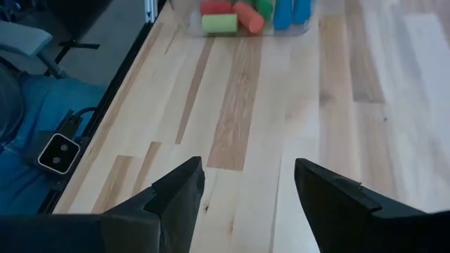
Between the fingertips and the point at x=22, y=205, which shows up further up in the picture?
The fingertips
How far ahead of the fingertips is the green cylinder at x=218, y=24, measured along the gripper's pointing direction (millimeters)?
334 mm
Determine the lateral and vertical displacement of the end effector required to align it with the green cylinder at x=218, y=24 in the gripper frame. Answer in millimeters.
Left: 32 mm, then up: 87 mm
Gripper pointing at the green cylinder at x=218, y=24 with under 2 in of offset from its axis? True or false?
False
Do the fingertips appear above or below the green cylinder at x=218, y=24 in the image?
Below
